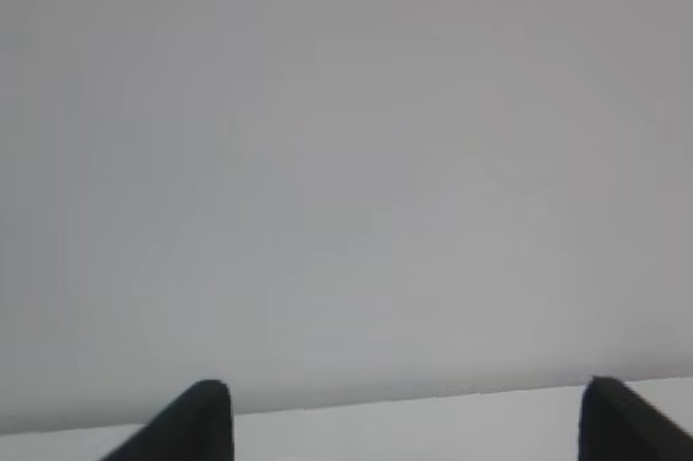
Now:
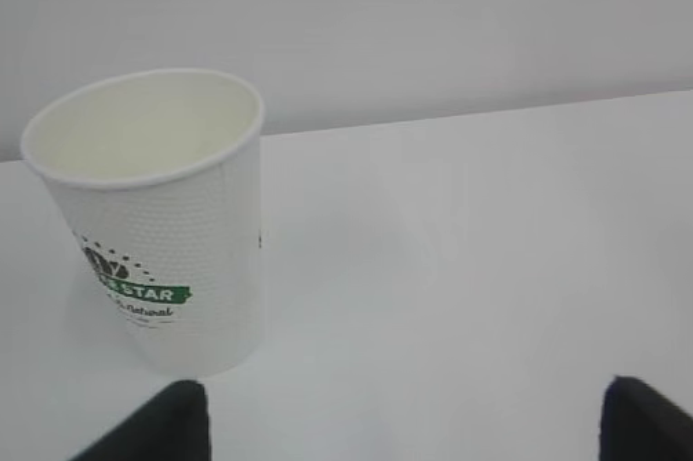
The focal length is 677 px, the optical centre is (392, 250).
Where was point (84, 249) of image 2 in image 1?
out of view
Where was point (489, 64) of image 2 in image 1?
[590, 341]
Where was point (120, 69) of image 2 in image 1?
[246, 344]
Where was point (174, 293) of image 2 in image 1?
out of view
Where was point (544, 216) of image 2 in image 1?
out of view
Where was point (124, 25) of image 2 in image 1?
[254, 313]
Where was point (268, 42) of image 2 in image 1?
[380, 324]
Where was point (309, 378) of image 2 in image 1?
out of view
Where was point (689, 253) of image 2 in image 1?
out of view
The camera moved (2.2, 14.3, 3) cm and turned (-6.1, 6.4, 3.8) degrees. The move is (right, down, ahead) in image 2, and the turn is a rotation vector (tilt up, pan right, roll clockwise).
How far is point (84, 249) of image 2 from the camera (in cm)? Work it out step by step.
In image 1: out of view, so can't triangulate
Depth ~ 25.9 cm
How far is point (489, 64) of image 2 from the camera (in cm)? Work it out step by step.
In image 1: (590, 341)
Lens distortion: small
Corrected for the turn = (590, 341) rotated by (6.1, -6.4, -3.8) degrees = (512, 257)
Shift in y = 257 - 64 = 193 px
Pixels from centre = 257 - 250 = 7 px
Depth = (focal length * move down - pixels from centre * move ahead) / shift = (677 * 14.3 - 7 * 3) / 193 = (9681.1 - 21) / 193 = 9660.1 / 193 = 50.1 cm
